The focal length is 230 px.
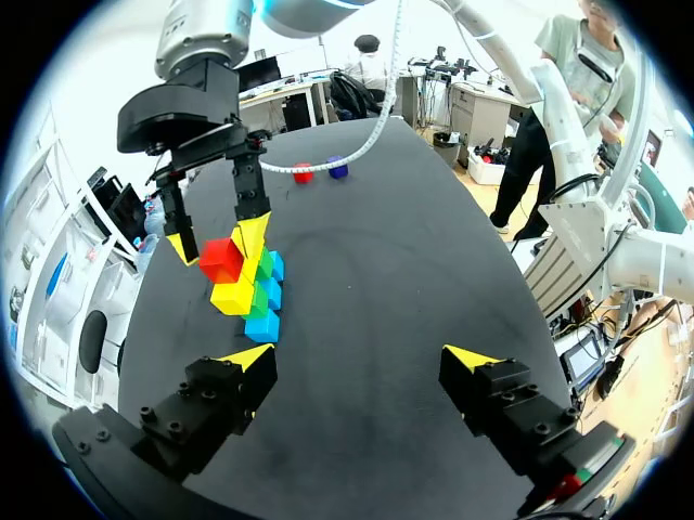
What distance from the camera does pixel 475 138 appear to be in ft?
4.992

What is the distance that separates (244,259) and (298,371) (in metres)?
0.130

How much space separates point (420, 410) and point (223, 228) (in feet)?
1.402

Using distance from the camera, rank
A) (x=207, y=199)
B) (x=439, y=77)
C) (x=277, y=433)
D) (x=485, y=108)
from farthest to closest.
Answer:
1. (x=439, y=77)
2. (x=485, y=108)
3. (x=207, y=199)
4. (x=277, y=433)

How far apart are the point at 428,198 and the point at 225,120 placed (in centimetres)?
33.1

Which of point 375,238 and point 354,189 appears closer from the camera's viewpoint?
point 375,238

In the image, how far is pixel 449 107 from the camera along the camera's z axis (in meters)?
1.617

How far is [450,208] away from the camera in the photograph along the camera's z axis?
354 millimetres

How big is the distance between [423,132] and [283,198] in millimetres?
2457

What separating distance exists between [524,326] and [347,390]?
222 mm

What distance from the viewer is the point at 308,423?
18.6cm

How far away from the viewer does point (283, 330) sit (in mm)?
251

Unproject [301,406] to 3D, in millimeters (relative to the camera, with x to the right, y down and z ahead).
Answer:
(-57, 145, 196)

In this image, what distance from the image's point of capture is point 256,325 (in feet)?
0.735

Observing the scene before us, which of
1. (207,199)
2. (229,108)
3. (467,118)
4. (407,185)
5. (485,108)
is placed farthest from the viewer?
(467,118)

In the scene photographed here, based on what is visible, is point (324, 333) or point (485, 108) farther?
point (485, 108)

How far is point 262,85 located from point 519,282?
3098 mm

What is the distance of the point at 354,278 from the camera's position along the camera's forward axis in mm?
286

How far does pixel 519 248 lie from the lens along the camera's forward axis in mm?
820

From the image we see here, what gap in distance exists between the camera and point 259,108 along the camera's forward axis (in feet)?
7.624

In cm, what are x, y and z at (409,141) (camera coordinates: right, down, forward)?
(13.6, -32.4, 52.5)

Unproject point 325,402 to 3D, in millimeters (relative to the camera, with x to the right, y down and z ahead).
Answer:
(-32, 138, 199)

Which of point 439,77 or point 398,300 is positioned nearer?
point 398,300
